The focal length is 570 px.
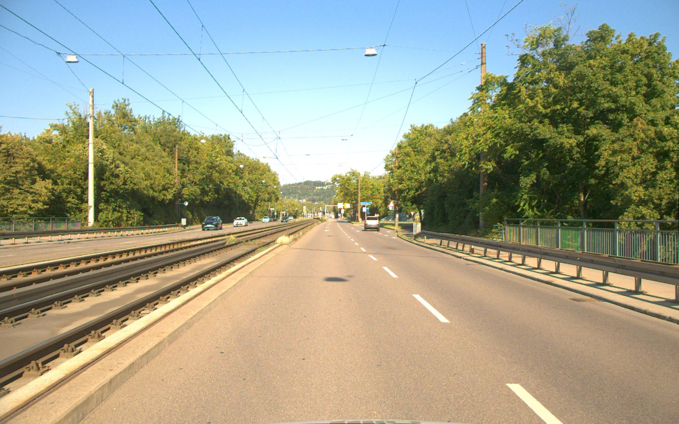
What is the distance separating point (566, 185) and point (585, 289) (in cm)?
2038

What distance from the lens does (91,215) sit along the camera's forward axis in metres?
50.3

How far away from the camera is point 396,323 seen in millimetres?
8072

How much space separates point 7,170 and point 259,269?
35.7 m

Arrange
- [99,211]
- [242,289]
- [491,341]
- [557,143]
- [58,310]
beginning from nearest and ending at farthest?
[491,341]
[58,310]
[242,289]
[557,143]
[99,211]

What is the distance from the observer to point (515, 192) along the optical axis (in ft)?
102

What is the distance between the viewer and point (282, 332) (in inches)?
289

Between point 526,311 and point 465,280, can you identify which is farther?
point 465,280

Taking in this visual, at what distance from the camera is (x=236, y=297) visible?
1023 centimetres

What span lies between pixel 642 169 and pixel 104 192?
4602cm

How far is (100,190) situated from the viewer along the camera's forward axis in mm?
53163

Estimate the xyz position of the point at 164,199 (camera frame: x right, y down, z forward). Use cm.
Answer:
(-2297, -115, 7266)

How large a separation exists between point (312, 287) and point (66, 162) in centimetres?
4921

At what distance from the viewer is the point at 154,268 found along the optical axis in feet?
46.4

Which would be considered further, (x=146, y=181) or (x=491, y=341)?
(x=146, y=181)

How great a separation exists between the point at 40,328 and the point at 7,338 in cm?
56

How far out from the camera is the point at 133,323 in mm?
7718

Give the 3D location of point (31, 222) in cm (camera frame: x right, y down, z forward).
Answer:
(-2445, 106, 4453)

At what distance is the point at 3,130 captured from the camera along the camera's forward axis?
1708 inches

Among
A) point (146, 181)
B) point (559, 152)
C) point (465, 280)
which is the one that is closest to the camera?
point (465, 280)

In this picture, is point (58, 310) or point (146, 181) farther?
point (146, 181)

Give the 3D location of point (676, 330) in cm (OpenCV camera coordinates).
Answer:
(464, 163, 799)

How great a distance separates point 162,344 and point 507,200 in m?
30.4
